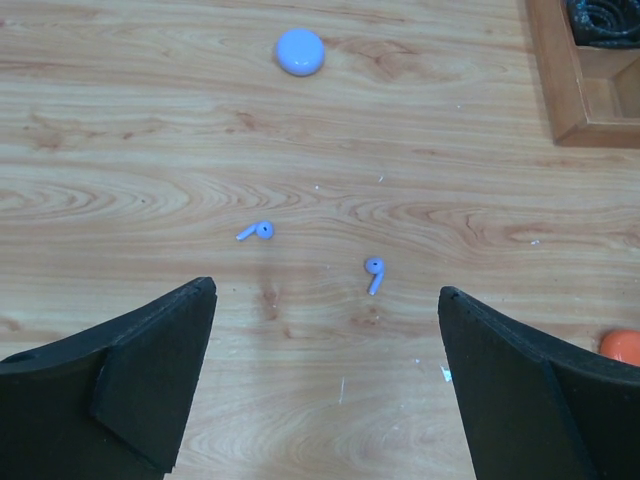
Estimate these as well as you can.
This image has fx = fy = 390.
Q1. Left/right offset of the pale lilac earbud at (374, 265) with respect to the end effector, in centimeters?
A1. Right 4.2 centimeters

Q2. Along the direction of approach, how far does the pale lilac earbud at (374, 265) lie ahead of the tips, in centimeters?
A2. 13.2 centimeters

